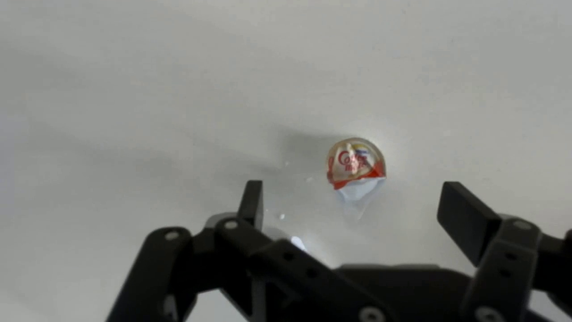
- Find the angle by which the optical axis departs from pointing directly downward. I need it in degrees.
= 21
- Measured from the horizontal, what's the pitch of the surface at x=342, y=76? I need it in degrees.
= 0
